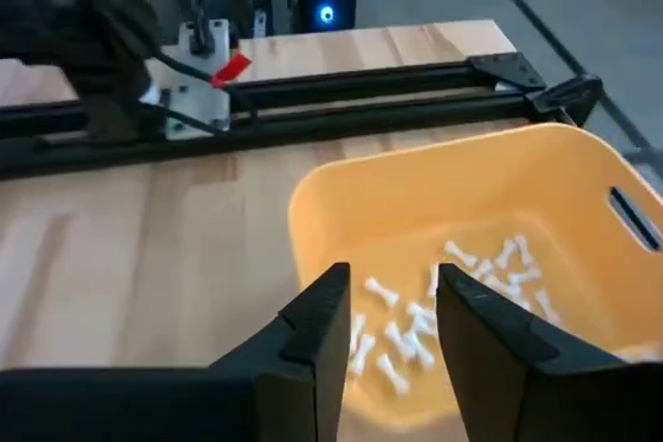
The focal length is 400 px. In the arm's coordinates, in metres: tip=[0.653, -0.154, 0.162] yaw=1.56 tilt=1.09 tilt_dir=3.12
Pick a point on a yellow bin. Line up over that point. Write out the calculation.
Yellow bin: at (550, 183)
Where the gripper would land: (381, 419)
Gap right in the picture ≈ 0.122 m
Gap up in the picture ≈ 0.147 m
Picture right, in the arm's axes = (cos(yaw), sin(yaw)) = (cos(1.56), sin(1.56)) = (0.011, 1.000)
Picture up, in the arm's axes = (-sin(yaw), cos(yaw)) = (-1.000, 0.011)
Move = gap right × picture right + gap up × picture up = 0.122 × (0.011, 1.000) + 0.147 × (-1.000, 0.011) = (-0.146, 0.124) m
New position = tip + move = (0.653, -0.154) + (-0.146, 0.124) = (0.507, -0.030) m
Distance to move = √((-0.146)² + 0.124²) = 0.192 m
Lined up before moving (within 0.02 m)? 0.192 ≥ 0.02, so no
